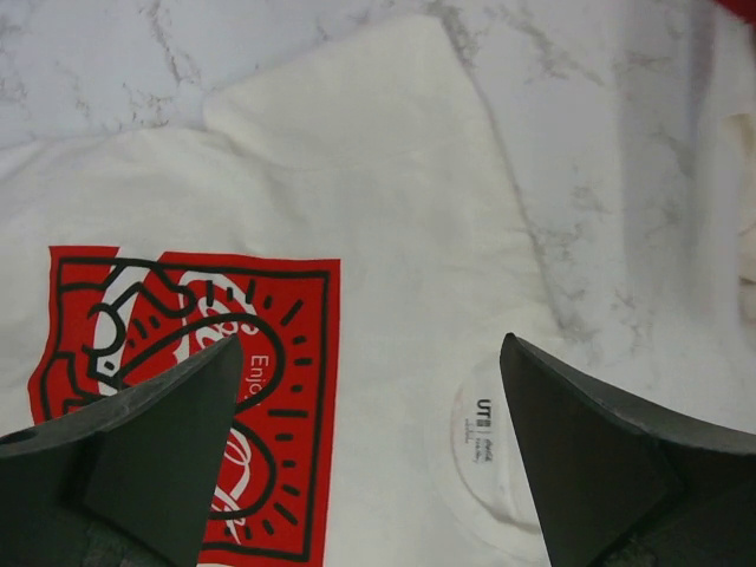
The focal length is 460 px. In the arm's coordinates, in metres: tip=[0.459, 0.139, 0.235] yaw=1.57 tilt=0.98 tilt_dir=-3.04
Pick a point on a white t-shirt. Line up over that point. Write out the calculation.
White t-shirt: at (337, 225)
Spot straight below the gripper: (413, 340)
Gap right in the image: about -0.063 m
Gap up in the image: about 0.098 m
Image right, in the arm's axes = (cos(yaw), sin(yaw)) = (cos(1.57), sin(1.57)) = (0.001, 1.000)
Image up, in the arm's axes = (-sin(yaw), cos(yaw)) = (-1.000, 0.001)
Move = gap right * image right + gap up * image up = -0.063 * (0.001, 1.000) + 0.098 * (-1.000, 0.001) = (-0.098, -0.063) m
Goal = tip + move = (0.459, 0.139) + (-0.098, -0.063) = (0.361, 0.076) m
Length of the move = sqrt((-0.098)^2 + (-0.063)^2) = 0.117 m
Already lined up (within 0.02 m)? 0.117 >= 0.02, so no
